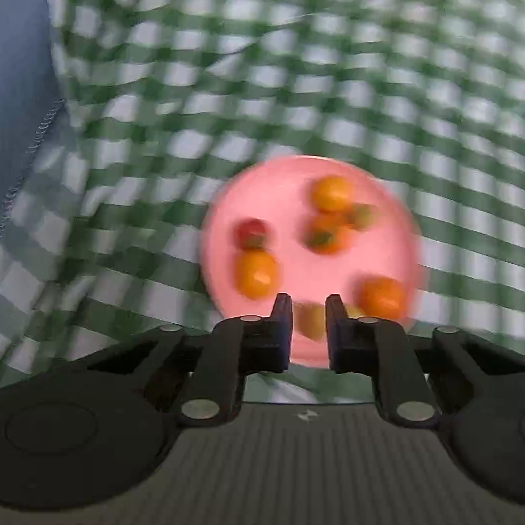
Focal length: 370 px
Any idea how wide the fruit at (255, 266) is in cm? Just the number.
3.7
Report the point-to-point distance between the red tomato at (252, 230) and the fruit at (255, 266). (in cm) Just the number.
3.3
What depth would a depth sensor at the camera report for the pink plate in cm? Just the number.
34.7
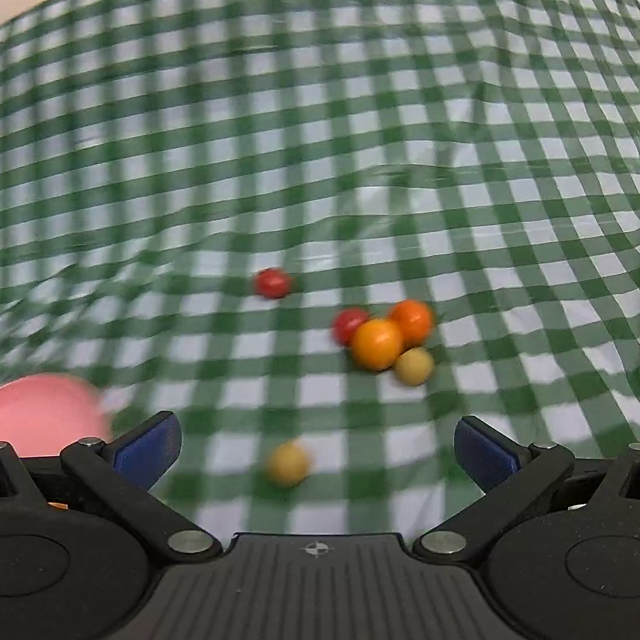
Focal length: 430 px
Report the point-to-point distance between the small yellow fruit at (413, 366) and the red tomato at (350, 319). (in cm) Just the number.
7.3
What depth would a depth sensor at the camera report for the pink plate in cm? Just the number.
31.1
